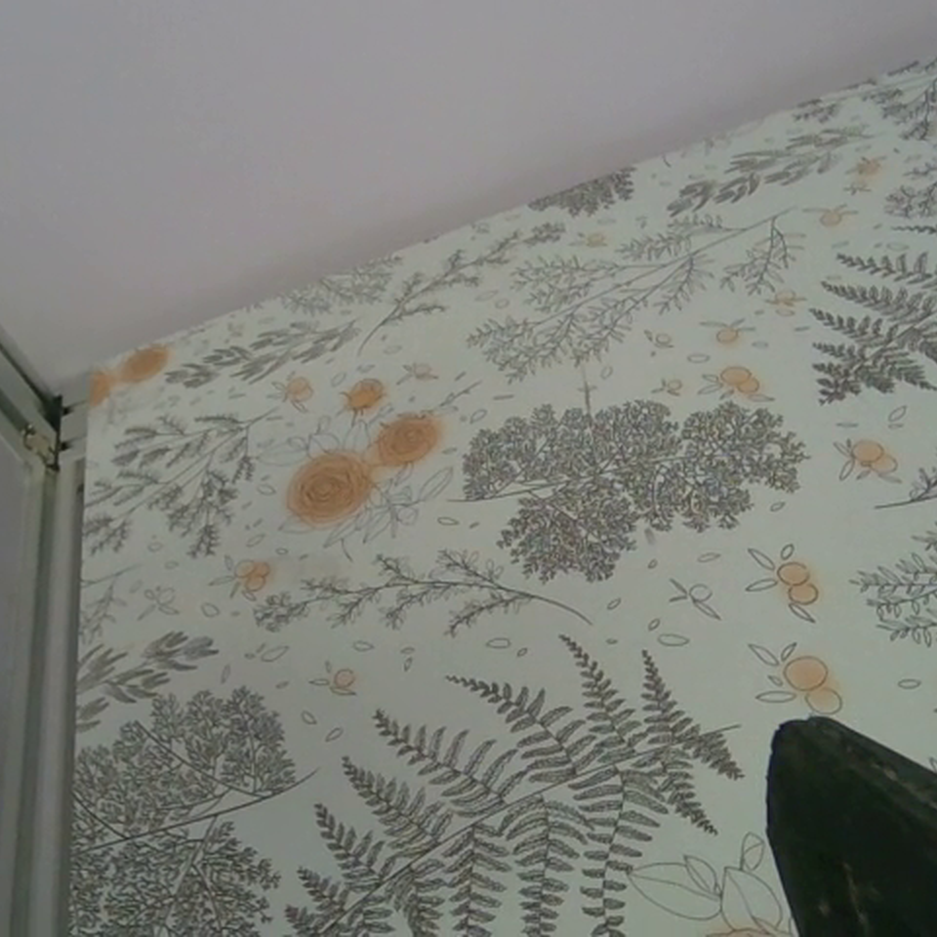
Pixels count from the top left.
Along where the gripper points, the separation between its tips and the floral printed table cover at (684, 467) is 228mm.
To bring the tool in line with the floral printed table cover at (684, 467), nudge it right.
